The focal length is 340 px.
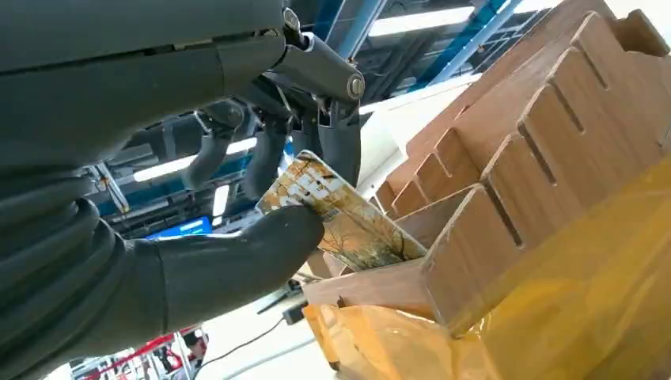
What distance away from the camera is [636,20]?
141mm
